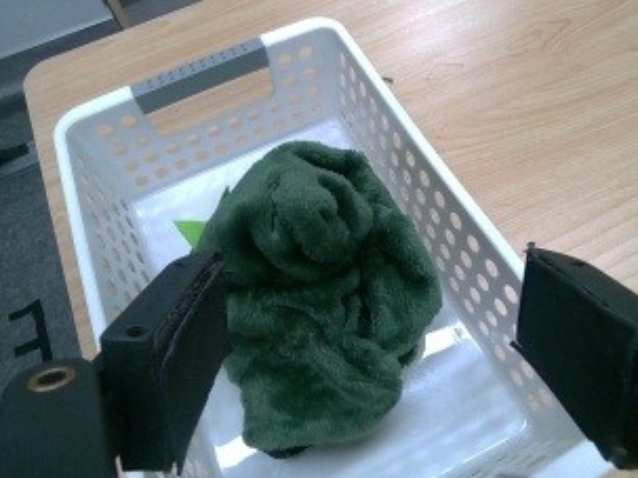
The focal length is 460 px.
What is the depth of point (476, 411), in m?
0.232
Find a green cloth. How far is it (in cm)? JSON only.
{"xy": [333, 291], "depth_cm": 18.9}
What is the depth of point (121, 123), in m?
0.262
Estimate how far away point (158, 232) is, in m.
0.297
